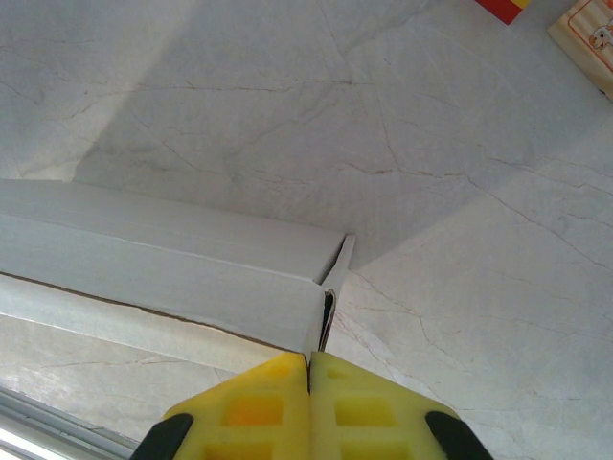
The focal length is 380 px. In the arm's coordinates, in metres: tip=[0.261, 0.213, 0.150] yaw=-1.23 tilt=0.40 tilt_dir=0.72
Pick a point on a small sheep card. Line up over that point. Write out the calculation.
Small sheep card: pixel (584, 31)
Going straight down, the gripper lands at: (342, 269)
Error right in the picture ≈ 0.117 m
Error up in the picture ≈ 0.122 m
Picture right, in the arm's axes = (cos(yaw), sin(yaw)) = (cos(-1.23), sin(-1.23)) = (0.334, -0.942)
Picture up, in the arm's axes = (-sin(yaw), cos(yaw)) = (0.942, 0.334)
Move = error right · picture right + error up · picture up = 0.117 · (0.334, -0.942) + 0.122 · (0.942, 0.334) = (0.154, -0.069) m
Goal = tip + move = (0.261, 0.213) + (0.154, -0.069) = (0.415, 0.144) m
Length of the move = √(0.154² + (-0.069)²) = 0.169 m
Lined up already (within 0.02 m)? 0.169 ≥ 0.02, so no
